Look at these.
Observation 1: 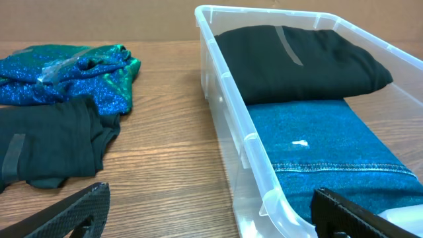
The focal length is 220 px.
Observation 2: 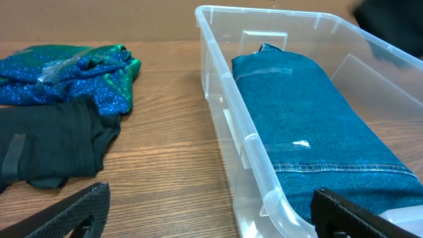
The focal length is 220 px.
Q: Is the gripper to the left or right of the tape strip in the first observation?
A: right
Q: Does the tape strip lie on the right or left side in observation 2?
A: left
